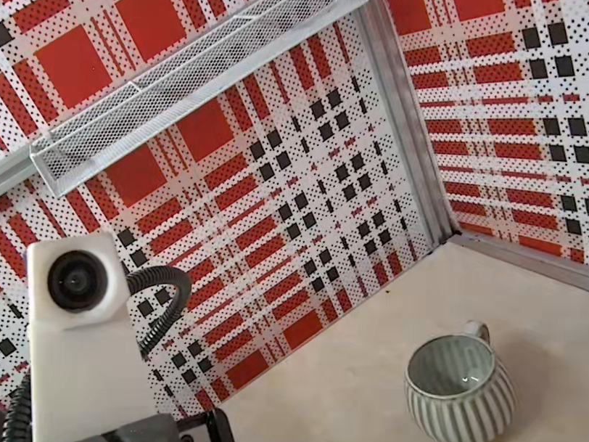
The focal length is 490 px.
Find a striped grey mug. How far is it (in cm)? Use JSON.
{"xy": [460, 400], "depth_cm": 45.7}
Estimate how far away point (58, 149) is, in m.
0.577
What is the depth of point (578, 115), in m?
0.536
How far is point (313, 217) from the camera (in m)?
0.782
